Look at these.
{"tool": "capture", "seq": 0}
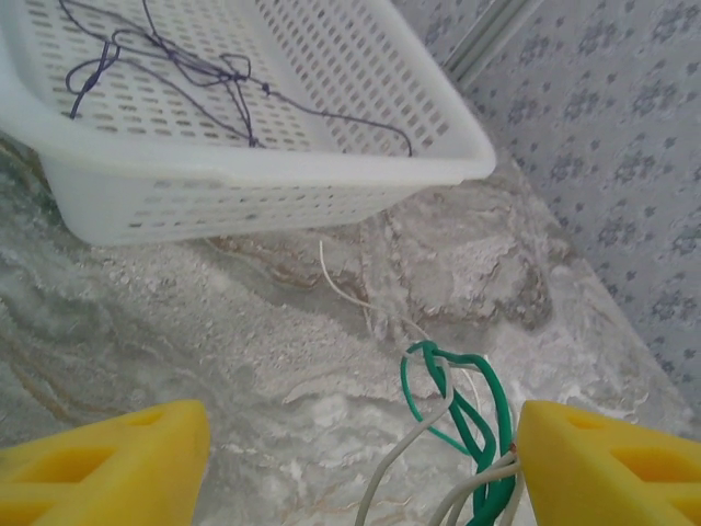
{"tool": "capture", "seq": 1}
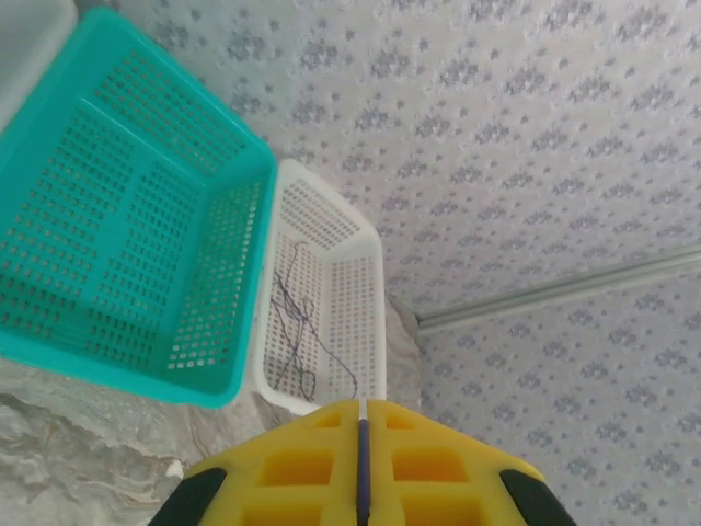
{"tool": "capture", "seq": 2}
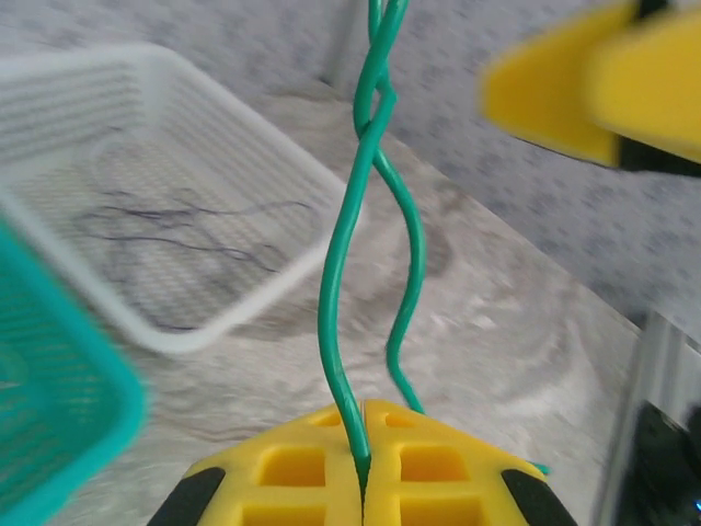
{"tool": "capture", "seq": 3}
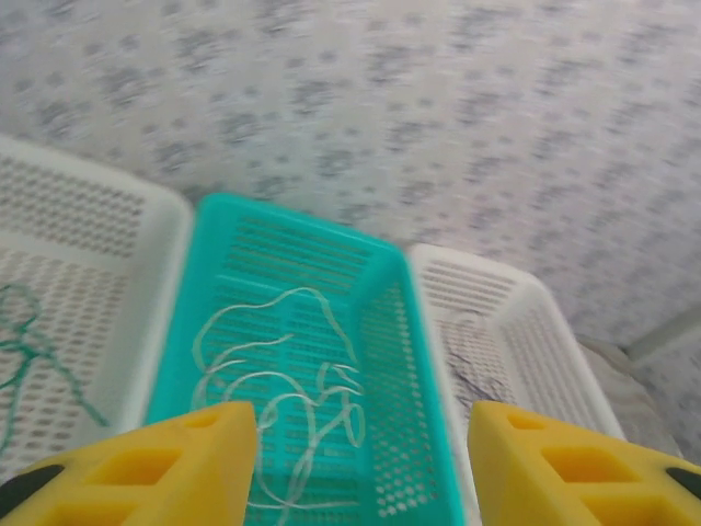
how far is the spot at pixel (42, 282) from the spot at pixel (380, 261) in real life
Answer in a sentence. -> It comes to 14.6 inches.
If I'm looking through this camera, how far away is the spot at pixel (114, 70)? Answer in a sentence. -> It's 16.3 inches away.
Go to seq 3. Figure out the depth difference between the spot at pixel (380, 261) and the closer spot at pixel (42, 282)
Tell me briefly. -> by 5.3 inches
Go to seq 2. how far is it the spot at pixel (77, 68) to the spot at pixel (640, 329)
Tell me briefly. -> roughly 32.8 inches
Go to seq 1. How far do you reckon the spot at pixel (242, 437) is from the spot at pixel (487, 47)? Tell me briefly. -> About 22.1 inches, straight-line.
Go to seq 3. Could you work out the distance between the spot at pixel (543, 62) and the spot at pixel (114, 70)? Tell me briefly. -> Somewhere around 17.1 inches.
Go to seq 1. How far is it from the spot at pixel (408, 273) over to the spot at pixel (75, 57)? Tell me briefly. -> ~27.6 inches
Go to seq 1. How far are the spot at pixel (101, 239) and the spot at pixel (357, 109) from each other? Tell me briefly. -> Just about 13.9 inches.
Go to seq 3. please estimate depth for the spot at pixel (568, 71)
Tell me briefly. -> Maybe 17.9 inches.
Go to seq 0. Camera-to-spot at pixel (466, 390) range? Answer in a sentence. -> The camera is 11.7 inches from the spot at pixel (466, 390).
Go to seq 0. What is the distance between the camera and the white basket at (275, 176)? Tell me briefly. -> About 6.0 inches.
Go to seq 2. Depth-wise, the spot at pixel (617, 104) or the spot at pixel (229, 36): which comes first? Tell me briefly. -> The spot at pixel (617, 104), by the look of it.
